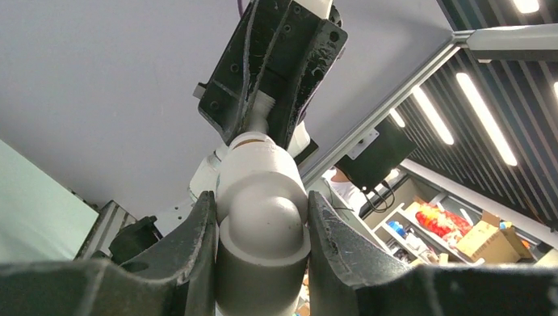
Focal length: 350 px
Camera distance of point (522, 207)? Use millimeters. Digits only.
3941
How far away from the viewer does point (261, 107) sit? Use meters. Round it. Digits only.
0.25
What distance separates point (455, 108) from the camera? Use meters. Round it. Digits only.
3.69
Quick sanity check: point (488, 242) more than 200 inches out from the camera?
No.
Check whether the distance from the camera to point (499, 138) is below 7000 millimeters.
Yes.
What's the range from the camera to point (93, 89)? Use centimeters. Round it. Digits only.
74
